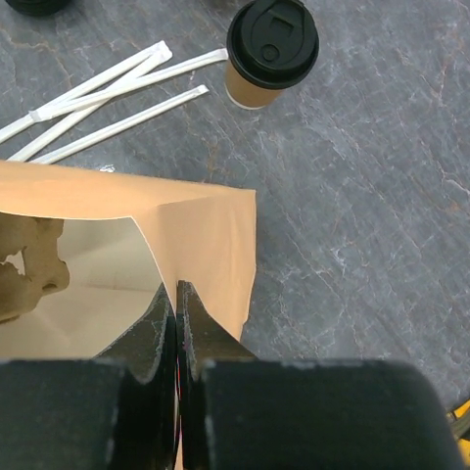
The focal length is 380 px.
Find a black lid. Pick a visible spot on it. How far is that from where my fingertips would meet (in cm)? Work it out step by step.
Where the fingertips would meet: at (177, 289), depth: about 14.9 cm
Black lid: at (272, 34), depth: about 35.2 cm
Ahead = object depth - fingertip depth = 35.2 - 14.9 = 20.3 cm
Right of the fingertips: about 8.6 cm
Down from the fingertips: about -20.7 cm
Straight-line distance = sqrt(ahead^2 + right^2 + down^2) = sqrt(20.3^2 + 8.6^2 + (-20.7)^2) = 30.2 cm
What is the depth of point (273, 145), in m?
0.453
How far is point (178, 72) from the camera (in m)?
0.446
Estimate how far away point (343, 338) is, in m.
0.444
